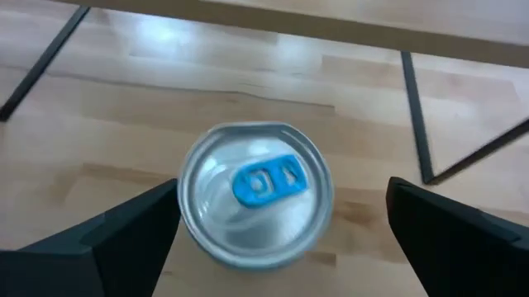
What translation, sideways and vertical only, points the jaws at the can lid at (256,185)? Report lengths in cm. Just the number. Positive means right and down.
[-1.3, -0.6]
